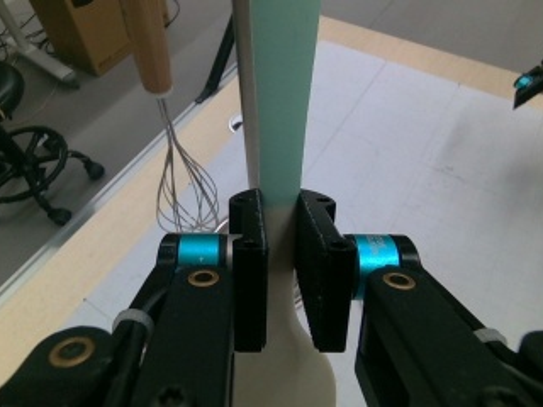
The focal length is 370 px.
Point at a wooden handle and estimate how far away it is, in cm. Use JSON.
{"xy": [151, 46], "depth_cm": 17.6}
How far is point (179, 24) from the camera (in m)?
1.86
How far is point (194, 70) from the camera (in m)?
1.65
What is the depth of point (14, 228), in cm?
121.6
